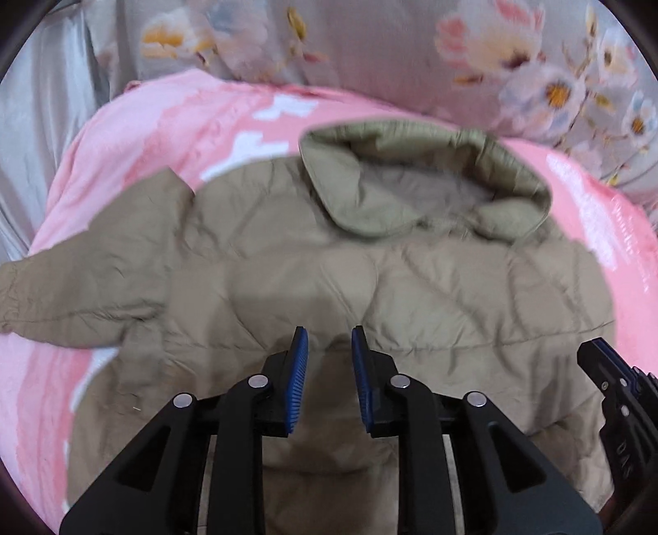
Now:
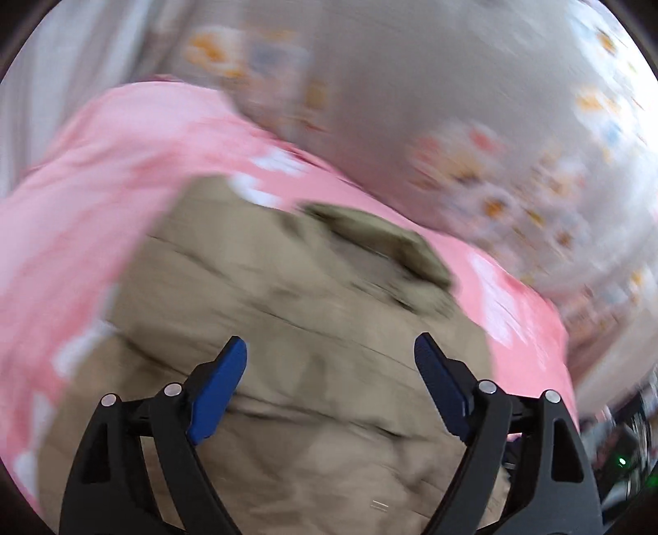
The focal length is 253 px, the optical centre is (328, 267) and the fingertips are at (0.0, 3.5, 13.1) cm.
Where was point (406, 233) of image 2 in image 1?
[463, 131]
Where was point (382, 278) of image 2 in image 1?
[453, 206]
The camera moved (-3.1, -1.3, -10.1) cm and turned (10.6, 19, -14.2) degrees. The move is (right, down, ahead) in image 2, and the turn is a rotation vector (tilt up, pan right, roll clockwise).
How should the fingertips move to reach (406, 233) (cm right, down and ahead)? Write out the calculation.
Match in image 1: (463, 131)
Lens distortion: too large to triangulate
Depth by eye ≈ 35.5 cm
Right of the camera ≈ 11.3 cm
Down from the camera ≈ -4.9 cm
From the fingertips = (right, down, depth) - fingertips = (11.3, -4.9, 35.5) - (0.0, 3.5, 13.1) = (11.3, -8.4, 22.4) cm
Would closing now pinch that exact spot? no
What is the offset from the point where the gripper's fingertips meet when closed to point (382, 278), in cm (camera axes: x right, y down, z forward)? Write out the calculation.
Match in image 1: (453, 206)
Lens distortion: too large to triangulate
Depth by eye ≈ 36.7 cm
Right of the camera ≈ 8.0 cm
Down from the camera ≈ 1.6 cm
From the fingertips = (right, down, depth) - fingertips = (8.0, 1.6, 36.7) - (0.0, 3.5, 13.1) = (8.0, -1.9, 23.6) cm
Would closing now pinch that exact spot? no
